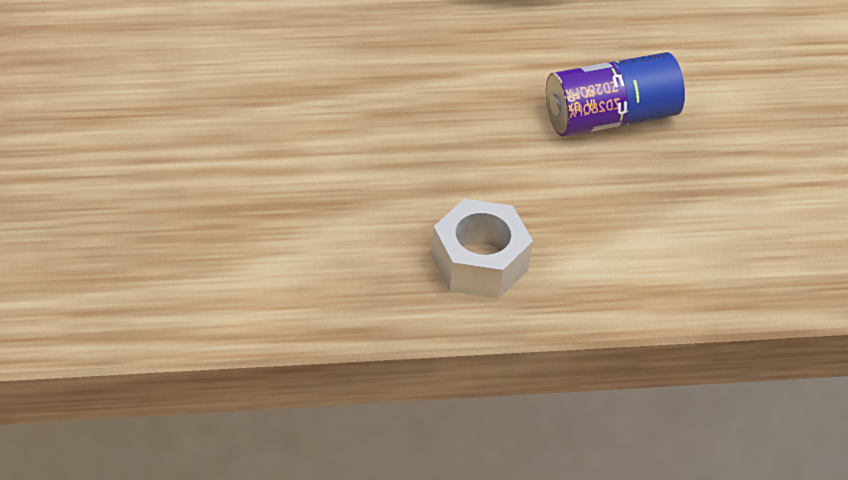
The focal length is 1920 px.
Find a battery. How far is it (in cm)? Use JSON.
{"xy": [615, 94], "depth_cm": 75.5}
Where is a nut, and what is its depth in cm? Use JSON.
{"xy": [486, 230], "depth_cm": 72.3}
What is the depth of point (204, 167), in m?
0.75
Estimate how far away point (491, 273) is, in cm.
70.1
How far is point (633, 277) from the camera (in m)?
0.72
